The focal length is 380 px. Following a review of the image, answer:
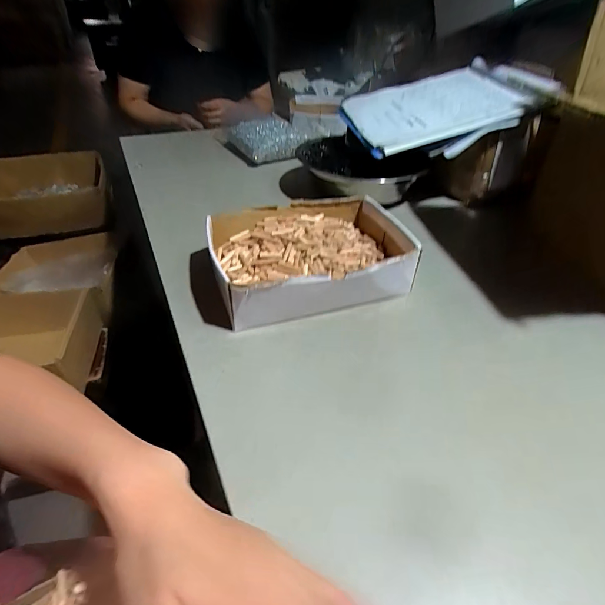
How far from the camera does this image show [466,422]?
39.4 centimetres

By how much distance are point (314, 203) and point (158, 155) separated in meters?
0.74

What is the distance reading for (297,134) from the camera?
0.87 m

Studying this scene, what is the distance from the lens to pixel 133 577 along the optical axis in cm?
19.6

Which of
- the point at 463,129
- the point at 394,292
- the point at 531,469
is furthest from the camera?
the point at 463,129

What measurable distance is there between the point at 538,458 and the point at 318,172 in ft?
1.70

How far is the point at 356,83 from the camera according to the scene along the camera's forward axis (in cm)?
132.8

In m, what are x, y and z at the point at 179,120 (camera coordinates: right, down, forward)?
(-0.414, -0.610, 1.272)

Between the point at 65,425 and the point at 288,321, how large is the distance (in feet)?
0.78

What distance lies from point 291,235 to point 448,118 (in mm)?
329

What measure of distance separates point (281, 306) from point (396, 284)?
5.73 inches

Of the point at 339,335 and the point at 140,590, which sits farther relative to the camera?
the point at 339,335

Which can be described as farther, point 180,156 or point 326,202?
point 180,156

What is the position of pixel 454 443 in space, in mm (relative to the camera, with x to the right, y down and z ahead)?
(158, 146, 393)

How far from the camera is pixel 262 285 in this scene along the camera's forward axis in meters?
0.40

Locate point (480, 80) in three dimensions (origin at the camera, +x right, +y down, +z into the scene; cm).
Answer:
(31.9, -39.7, 67.9)

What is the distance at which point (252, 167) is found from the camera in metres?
0.89

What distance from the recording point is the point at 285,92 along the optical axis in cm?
185.0

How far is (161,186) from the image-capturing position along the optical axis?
1.07 m

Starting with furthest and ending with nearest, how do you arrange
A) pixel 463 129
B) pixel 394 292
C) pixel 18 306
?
pixel 18 306
pixel 463 129
pixel 394 292

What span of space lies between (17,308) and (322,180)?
0.68 m

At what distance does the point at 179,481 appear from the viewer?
0.836 feet

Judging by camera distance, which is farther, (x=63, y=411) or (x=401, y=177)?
(x=401, y=177)
